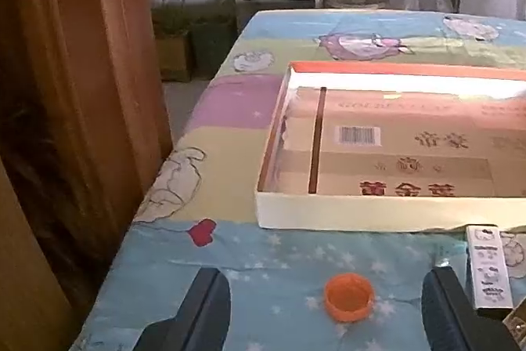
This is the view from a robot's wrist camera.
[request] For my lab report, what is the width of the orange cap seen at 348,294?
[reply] Around 1.2 in, I'd say.
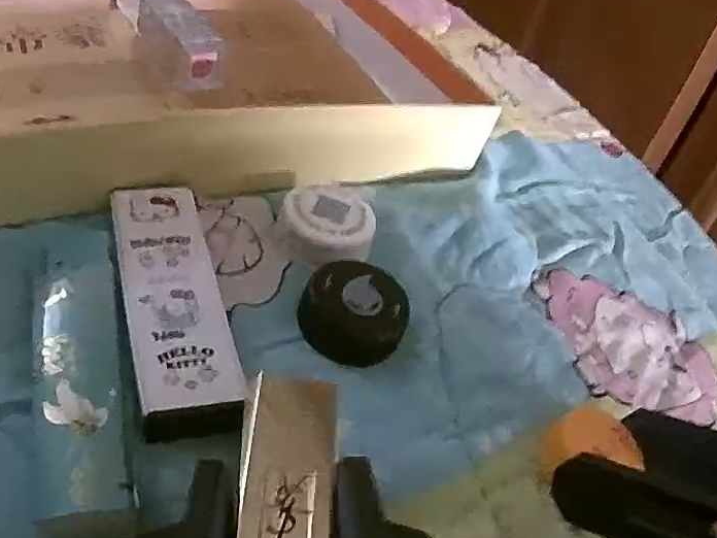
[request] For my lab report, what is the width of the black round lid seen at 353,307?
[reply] Around 1.1 in, I'd say.
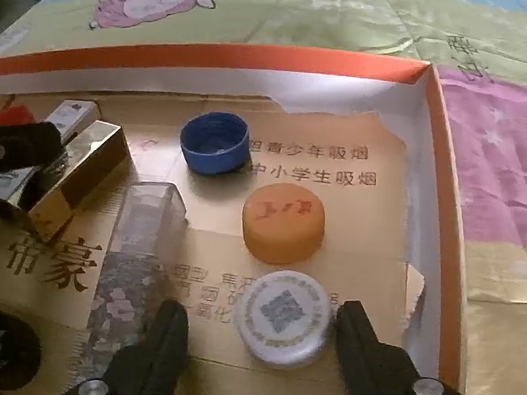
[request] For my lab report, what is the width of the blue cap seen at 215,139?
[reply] Around 1.1 in, I'd say.
